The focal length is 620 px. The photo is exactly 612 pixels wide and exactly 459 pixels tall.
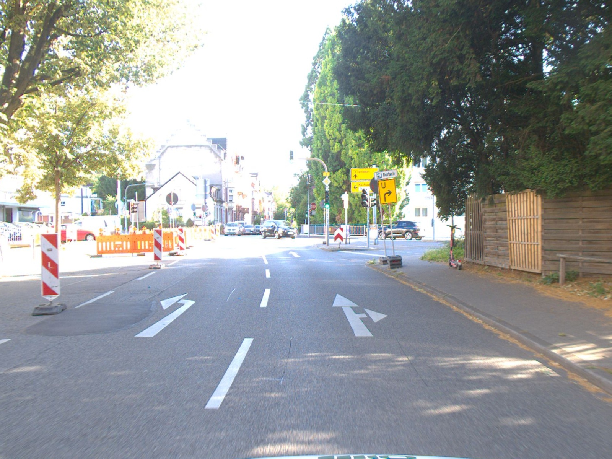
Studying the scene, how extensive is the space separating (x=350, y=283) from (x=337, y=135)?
53.1 m

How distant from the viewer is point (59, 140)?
99.8ft

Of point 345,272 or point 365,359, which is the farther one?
point 345,272

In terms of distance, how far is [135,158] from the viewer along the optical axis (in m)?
32.0

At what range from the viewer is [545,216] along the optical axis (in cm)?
1309

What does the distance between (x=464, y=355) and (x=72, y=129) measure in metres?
27.5

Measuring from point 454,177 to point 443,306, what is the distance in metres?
9.24

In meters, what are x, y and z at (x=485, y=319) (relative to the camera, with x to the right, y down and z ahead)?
(2.70, 1.29, 9.20)

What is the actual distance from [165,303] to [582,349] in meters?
6.82

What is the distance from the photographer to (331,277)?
15328 mm

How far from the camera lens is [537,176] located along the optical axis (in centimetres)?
1263

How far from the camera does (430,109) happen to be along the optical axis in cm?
1512

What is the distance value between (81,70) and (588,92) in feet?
63.4

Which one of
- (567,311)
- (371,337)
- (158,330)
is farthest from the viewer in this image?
(567,311)

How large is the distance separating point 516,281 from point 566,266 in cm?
101

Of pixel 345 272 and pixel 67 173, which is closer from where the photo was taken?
pixel 345 272

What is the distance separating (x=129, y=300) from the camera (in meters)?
11.2

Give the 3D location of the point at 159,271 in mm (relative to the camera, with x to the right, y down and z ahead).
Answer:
(-4085, 1126, 17484)

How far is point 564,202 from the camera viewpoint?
1273 cm

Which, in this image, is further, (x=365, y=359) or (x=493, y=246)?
(x=493, y=246)

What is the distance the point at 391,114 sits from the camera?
16.2 metres

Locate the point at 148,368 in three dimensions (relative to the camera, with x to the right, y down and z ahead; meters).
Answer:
(-1.57, 1.33, 6.25)

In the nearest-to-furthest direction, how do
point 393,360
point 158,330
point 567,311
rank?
point 393,360 → point 158,330 → point 567,311
